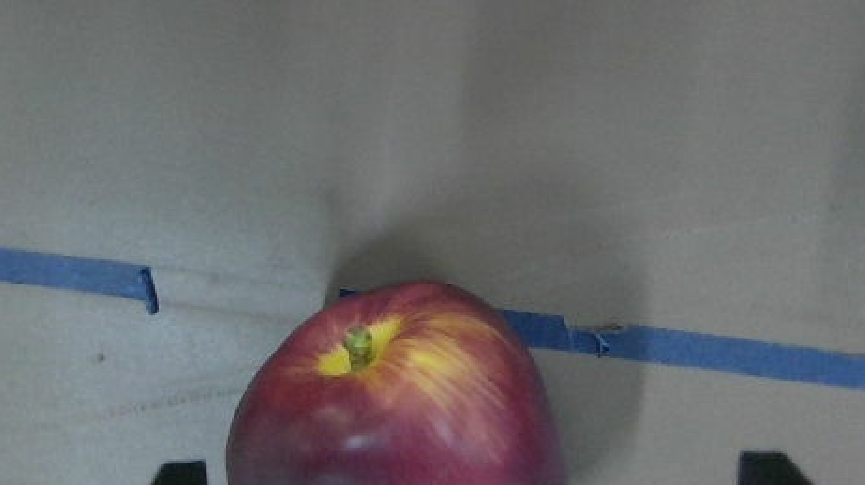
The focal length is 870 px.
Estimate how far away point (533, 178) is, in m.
0.21
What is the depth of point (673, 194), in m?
0.21
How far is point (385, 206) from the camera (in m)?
0.22
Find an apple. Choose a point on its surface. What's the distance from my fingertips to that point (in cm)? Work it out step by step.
Where the fingertips would meet: at (468, 478), depth ≈ 16.0 cm
Apple: at (397, 472), depth ≈ 16.9 cm
Forward = object depth - fingertip depth = 16.9 - 16.0 = 0.9 cm
Right of the fingertips ≈ -1.3 cm
Down from the fingertips ≈ 0.2 cm
Distance = √(forward² + right² + down²) = √(0.9² + (-1.3)² + 0.2²) = 1.6 cm
